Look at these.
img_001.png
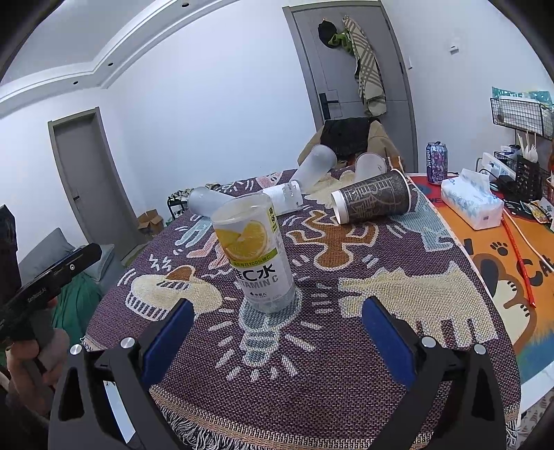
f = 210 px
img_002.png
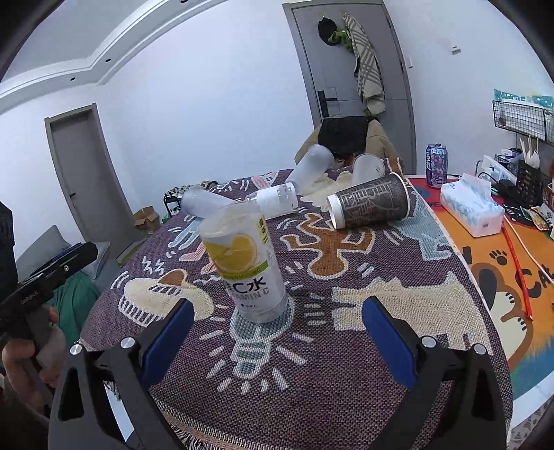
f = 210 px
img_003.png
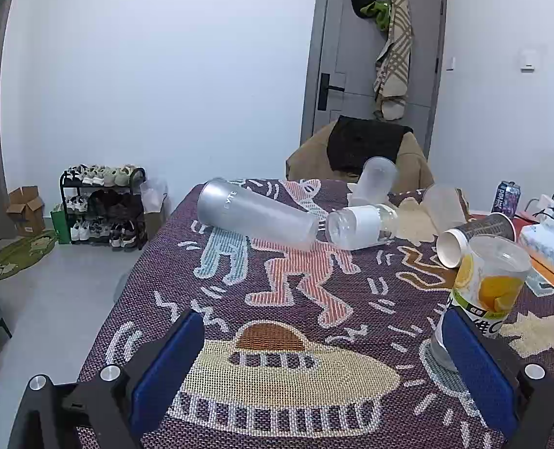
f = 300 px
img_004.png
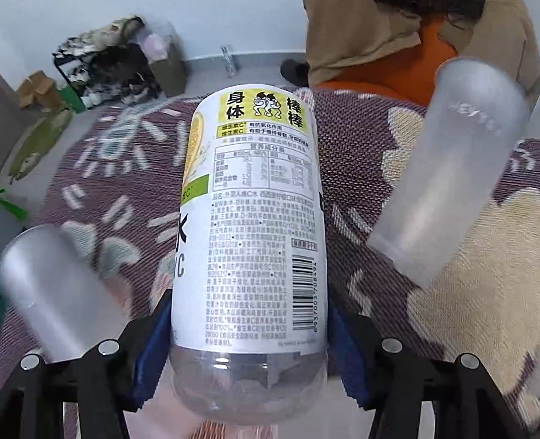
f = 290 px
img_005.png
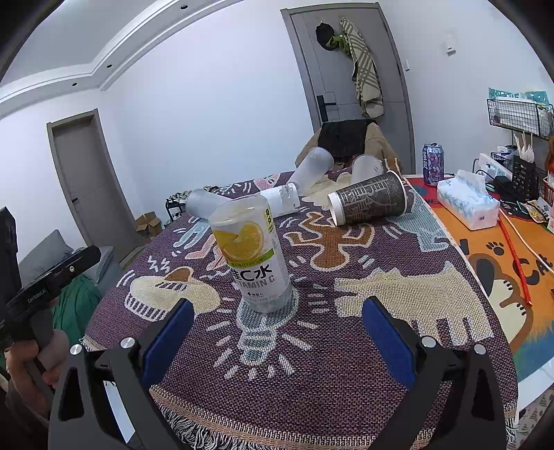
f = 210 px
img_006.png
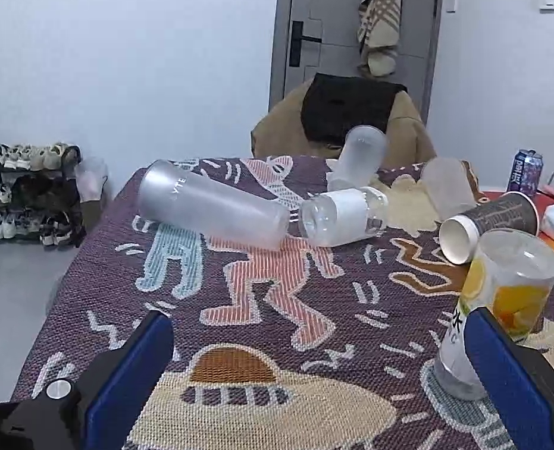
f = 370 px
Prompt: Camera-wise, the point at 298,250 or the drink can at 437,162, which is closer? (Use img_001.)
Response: the point at 298,250

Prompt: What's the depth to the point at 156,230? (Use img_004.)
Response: 9.4 in

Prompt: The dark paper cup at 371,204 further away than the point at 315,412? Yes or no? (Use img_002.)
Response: yes

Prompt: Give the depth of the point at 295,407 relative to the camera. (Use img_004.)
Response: 3.3 in

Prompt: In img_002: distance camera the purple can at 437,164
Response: 16.1 in

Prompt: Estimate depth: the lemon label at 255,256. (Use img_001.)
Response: 7.8 in

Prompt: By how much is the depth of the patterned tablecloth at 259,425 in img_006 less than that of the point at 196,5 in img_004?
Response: 36.4 in

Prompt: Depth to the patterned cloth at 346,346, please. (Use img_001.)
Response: 7.3 in

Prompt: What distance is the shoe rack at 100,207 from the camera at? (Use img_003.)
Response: 69.9 in

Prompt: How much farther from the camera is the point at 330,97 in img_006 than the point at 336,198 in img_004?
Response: 35.5 in

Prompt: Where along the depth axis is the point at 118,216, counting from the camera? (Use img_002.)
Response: 89.1 in

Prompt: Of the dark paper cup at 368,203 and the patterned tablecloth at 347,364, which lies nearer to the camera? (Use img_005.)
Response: the patterned tablecloth

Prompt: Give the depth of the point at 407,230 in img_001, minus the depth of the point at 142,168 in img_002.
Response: -73.3 in

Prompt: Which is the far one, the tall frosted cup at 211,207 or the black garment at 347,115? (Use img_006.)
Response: the black garment

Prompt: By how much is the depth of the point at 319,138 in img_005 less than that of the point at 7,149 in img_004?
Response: 22.2 in

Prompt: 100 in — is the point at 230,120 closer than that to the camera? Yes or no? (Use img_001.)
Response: yes

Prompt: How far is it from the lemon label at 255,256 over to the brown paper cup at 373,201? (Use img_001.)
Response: 9.5 in

